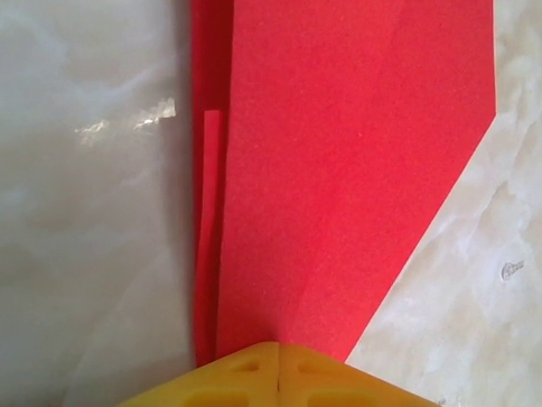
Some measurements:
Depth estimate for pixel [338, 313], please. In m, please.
About 0.104 metres.
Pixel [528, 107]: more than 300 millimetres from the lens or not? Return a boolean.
False
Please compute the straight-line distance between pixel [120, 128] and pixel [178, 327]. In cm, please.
About 3.8 centimetres.
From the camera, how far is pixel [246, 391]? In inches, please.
About 2.8 inches.
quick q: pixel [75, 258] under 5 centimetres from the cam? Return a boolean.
False
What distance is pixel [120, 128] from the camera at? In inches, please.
About 2.9 inches.
